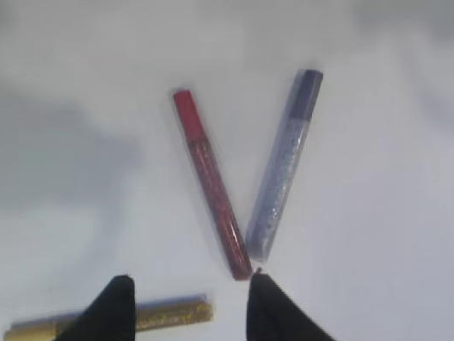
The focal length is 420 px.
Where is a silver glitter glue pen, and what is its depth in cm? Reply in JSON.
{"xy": [284, 159], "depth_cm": 27.2}
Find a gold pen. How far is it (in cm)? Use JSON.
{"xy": [194, 310], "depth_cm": 26.8}
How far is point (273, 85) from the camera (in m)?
0.28
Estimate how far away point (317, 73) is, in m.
0.27
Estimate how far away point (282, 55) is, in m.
0.28
